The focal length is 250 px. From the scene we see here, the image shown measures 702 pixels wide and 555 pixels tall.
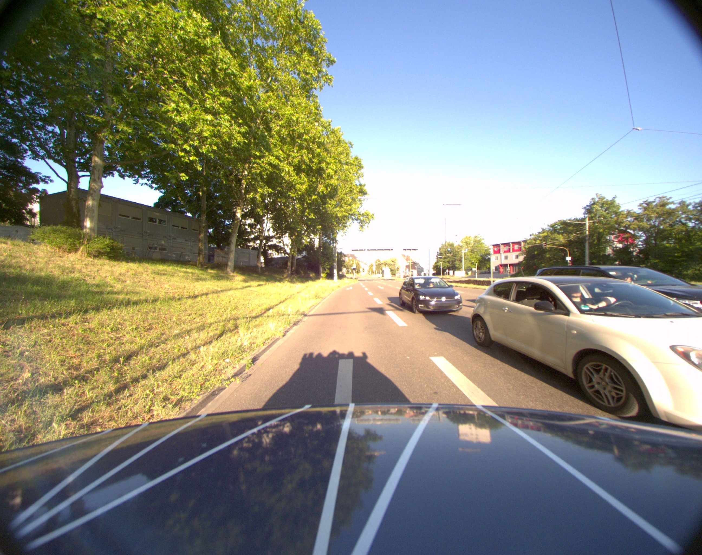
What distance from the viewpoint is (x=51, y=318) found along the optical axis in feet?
17.2

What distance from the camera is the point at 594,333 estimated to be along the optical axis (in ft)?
9.08

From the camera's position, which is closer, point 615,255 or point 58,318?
point 58,318

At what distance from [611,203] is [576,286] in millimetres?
56899

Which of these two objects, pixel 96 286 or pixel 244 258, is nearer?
pixel 96 286

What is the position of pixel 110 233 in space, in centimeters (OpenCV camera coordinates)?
(-2221, -428, 2265)

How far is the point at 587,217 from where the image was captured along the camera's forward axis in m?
44.0

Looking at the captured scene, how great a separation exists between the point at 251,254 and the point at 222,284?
26568mm

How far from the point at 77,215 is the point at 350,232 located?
22.6 metres

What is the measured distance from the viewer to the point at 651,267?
111 ft

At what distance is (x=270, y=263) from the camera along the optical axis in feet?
145

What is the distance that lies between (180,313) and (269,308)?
4.21 m

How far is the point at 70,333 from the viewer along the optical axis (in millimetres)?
4914

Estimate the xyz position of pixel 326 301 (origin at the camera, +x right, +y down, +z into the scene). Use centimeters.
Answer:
(-169, 139, 1622)

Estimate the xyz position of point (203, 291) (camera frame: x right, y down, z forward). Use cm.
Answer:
(-708, 55, 1174)

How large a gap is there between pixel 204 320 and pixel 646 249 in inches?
2203

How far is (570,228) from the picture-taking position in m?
48.3

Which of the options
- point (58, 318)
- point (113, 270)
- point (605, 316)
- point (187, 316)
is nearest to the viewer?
point (605, 316)

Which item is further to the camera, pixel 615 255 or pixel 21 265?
pixel 615 255

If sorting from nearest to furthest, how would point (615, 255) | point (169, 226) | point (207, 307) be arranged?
point (207, 307) → point (169, 226) → point (615, 255)

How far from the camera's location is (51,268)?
8.32 meters

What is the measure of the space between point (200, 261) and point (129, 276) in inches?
702

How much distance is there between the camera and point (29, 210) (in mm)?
19950
